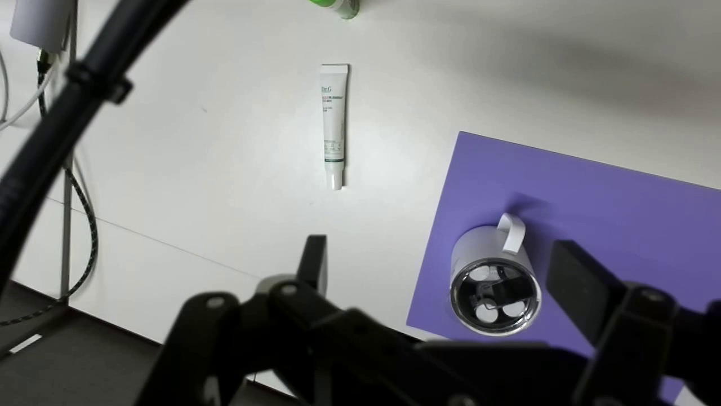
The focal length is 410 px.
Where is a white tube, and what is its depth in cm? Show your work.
Location: (334, 118)
Endpoints: (334, 65), (334, 189)
Span in the image = 189 - 65 = 124 px
True span: about 14.2 cm
Depth = focal length * true span / span in the image = 410 * 14.2 / 124 = 47.0 cm
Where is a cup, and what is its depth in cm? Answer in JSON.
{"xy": [479, 244], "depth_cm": 42.7}
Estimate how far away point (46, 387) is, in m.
0.574
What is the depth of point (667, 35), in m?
0.394
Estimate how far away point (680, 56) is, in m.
0.396
